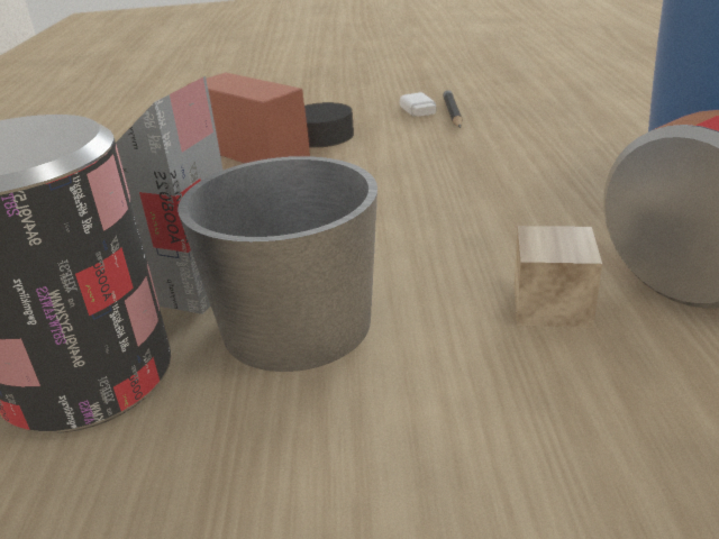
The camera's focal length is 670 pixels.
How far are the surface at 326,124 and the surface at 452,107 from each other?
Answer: 11.5 cm
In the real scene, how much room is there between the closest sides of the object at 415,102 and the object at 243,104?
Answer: 11.1 cm
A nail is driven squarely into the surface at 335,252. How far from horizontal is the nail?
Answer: 6°
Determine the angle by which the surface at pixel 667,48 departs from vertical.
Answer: 2°
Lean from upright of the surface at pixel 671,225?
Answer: 0°
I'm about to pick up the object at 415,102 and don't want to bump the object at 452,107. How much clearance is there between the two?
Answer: 1.0 cm
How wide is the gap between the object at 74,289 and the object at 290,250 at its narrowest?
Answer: 1.7 cm
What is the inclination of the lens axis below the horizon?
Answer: 31°
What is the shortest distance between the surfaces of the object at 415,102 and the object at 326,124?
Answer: 5.5 cm
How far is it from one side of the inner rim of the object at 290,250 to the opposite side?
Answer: 7.8 cm
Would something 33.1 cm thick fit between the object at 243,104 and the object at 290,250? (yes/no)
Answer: No
